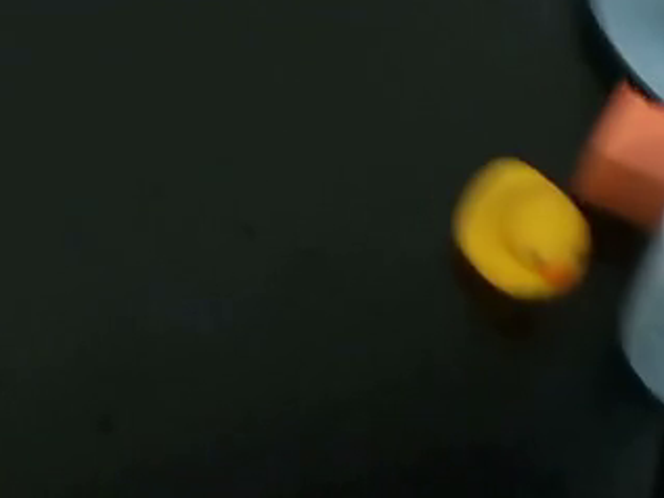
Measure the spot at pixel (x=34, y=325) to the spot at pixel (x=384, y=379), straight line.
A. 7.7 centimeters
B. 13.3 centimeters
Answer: B. 13.3 centimeters
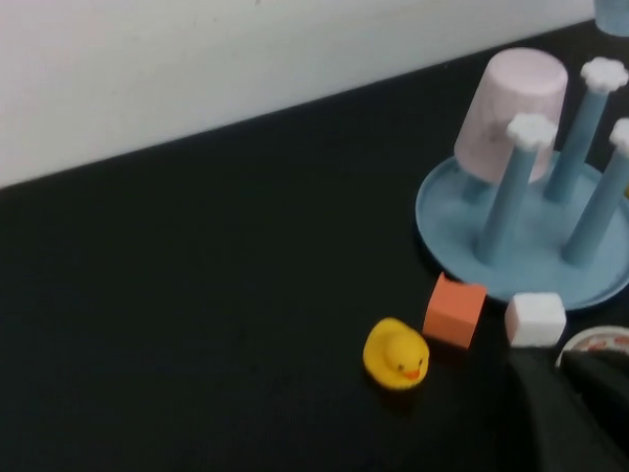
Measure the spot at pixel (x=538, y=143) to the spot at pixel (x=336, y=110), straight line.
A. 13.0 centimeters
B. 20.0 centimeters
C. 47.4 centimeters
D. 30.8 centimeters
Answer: D. 30.8 centimeters
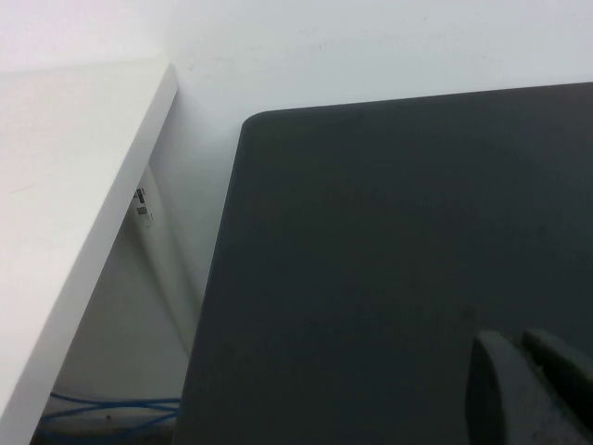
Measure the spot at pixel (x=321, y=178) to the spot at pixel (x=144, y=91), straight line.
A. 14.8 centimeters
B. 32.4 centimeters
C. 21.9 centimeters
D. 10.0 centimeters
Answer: C. 21.9 centimeters
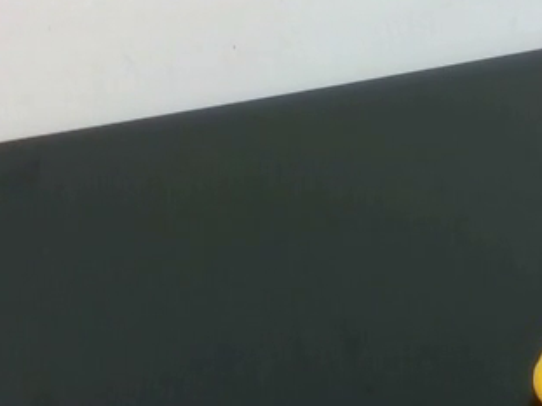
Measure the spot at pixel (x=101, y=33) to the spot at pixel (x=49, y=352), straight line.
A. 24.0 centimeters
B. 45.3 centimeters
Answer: A. 24.0 centimeters
